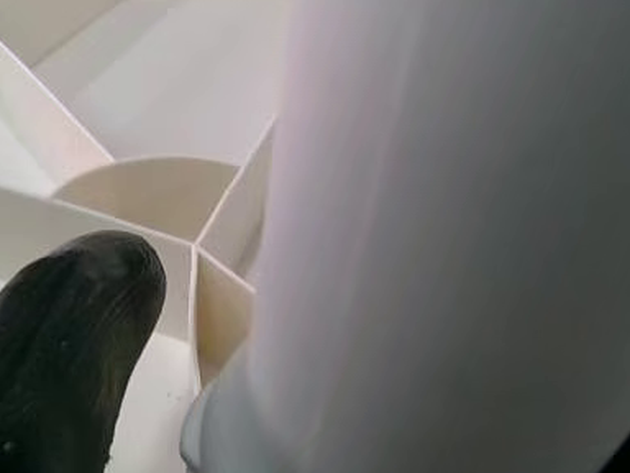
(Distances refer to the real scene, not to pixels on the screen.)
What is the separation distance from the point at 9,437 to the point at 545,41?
53 millimetres

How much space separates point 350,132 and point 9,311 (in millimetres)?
42

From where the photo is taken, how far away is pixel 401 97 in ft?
0.150

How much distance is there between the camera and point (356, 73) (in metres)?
0.047

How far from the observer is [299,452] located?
62 mm

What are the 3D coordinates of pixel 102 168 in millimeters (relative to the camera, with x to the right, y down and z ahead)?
(-46, -15, 141)

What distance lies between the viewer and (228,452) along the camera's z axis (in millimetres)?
70

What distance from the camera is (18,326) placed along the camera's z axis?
0.066 m

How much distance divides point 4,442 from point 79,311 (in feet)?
0.056

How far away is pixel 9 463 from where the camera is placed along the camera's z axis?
0.057 metres

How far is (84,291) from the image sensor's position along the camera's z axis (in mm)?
74

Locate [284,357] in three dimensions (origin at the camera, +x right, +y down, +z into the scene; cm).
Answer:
(-0.3, 1.0, 5.9)

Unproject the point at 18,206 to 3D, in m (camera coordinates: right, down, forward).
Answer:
(-0.060, -0.006, 0.131)

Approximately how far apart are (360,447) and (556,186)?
2.8cm

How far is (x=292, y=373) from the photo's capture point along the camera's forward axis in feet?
0.193

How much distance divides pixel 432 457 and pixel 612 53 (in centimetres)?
3.6

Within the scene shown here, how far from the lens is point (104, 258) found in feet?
0.266
